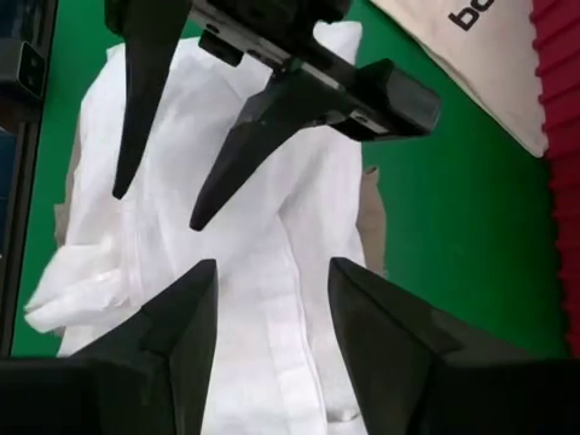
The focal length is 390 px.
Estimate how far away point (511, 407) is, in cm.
4.5
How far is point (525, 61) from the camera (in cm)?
43.3
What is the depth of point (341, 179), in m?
0.301
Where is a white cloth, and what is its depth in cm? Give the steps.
Location: (282, 227)
Edge pixels: (65, 237), (358, 237)
Span in pixels = 358 − 65 = 293 px
Physical span ≈ 22.9 cm
Distance = focal length × physical span / span in pixels = 390 × 22.9 / 293 = 30.5 cm
